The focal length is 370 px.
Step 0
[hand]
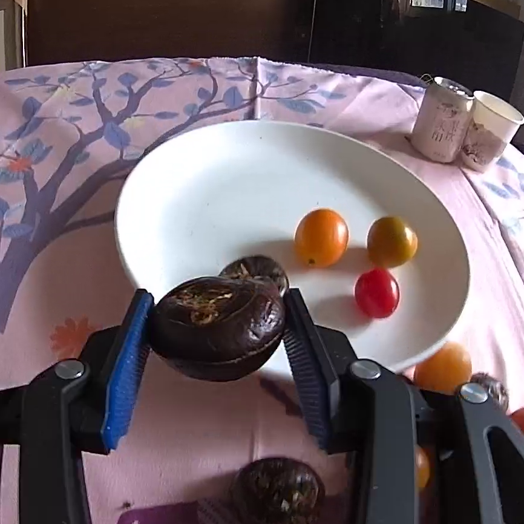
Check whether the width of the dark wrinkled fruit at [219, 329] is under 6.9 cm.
Yep.
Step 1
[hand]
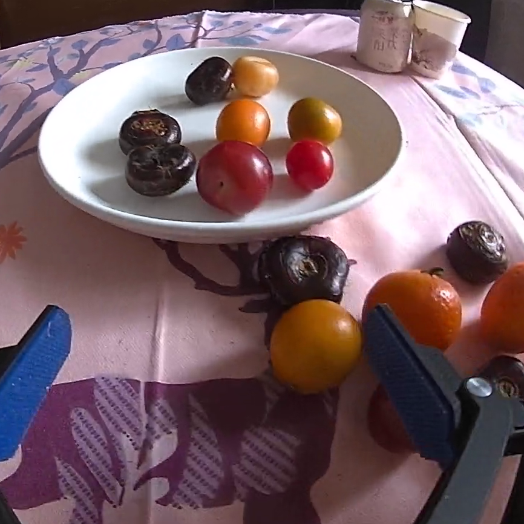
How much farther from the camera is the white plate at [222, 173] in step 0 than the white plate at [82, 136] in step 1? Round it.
5 cm.
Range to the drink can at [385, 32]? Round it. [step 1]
35 cm.
